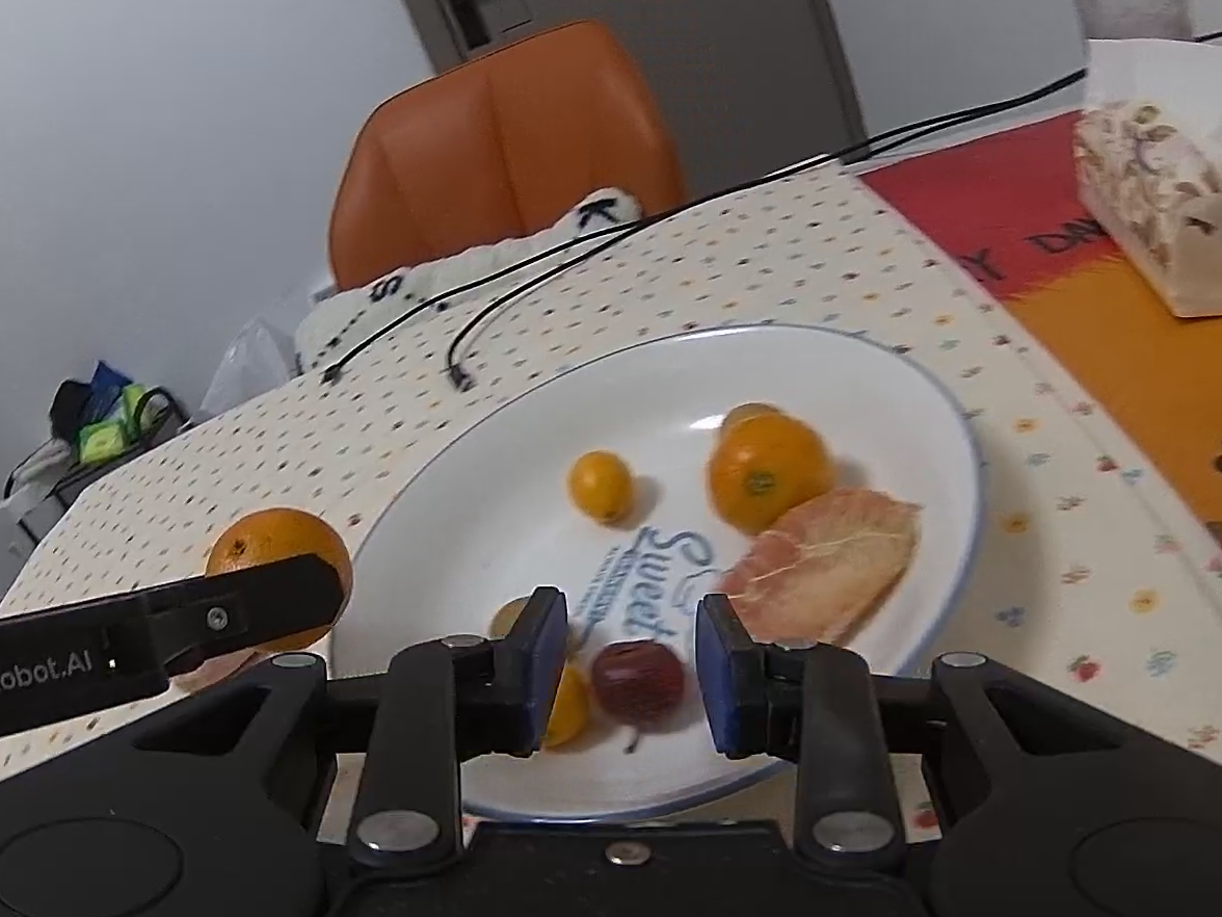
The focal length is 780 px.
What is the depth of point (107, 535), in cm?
48.2
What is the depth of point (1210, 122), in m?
0.238
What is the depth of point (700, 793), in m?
0.146
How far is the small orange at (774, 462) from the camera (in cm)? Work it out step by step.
Physical span ~ 3.9 cm
Endpoints: (711, 501), (819, 436)
Span in pixels = sqrt((819 - 711)**2 + (501 - 436)**2) = 126 px
Depth = focal length * physical span / span in pixels = 780 * 3.9 / 126 = 24.1 cm
